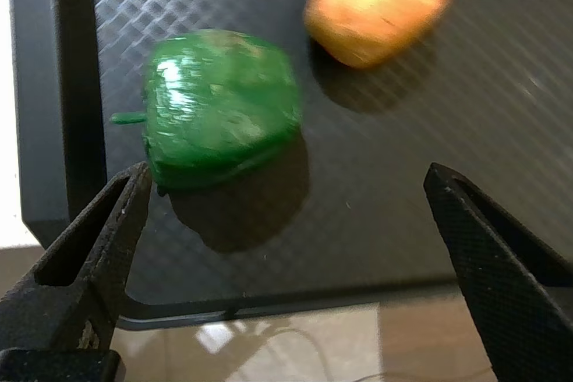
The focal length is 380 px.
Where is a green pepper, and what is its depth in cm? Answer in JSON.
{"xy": [194, 138], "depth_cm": 16.3}
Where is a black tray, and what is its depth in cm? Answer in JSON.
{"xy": [497, 101], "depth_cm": 24.6}
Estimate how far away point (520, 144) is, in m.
0.25
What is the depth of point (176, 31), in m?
0.23
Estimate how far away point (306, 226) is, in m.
0.24
